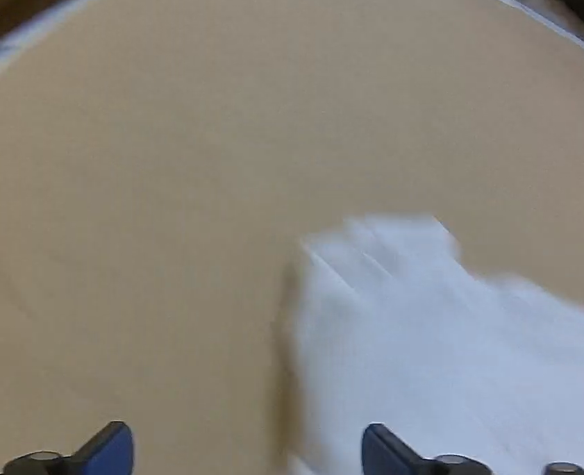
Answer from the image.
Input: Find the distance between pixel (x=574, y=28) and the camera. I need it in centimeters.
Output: approximately 161.9 centimeters
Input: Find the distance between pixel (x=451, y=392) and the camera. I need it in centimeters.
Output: approximately 25.0 centimeters
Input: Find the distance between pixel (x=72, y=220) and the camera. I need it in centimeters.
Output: approximately 27.8 centimeters
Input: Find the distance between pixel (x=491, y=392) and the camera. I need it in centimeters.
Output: approximately 26.1 centimeters
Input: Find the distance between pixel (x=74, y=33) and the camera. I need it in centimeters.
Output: approximately 42.9 centimeters
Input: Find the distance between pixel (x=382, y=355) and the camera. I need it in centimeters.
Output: approximately 24.5 centimeters
